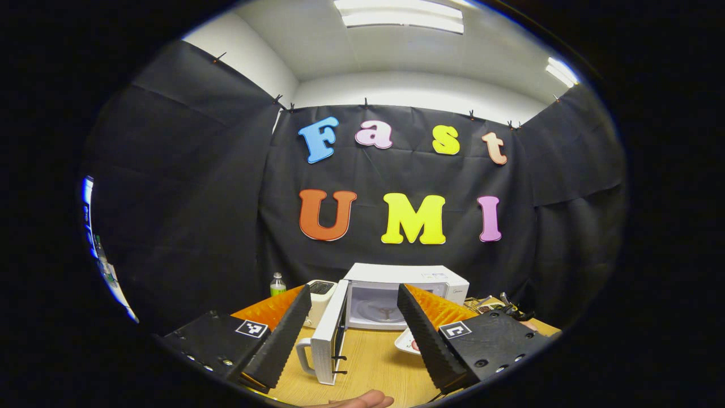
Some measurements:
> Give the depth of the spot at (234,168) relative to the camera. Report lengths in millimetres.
about 721 mm
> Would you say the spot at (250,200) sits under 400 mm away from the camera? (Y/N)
N
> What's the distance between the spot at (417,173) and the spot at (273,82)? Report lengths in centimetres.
about 168.1 cm
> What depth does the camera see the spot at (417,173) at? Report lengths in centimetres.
about 92.5 cm
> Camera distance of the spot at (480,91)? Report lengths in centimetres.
about 110.5 cm
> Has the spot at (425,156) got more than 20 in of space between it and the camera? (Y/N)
Y
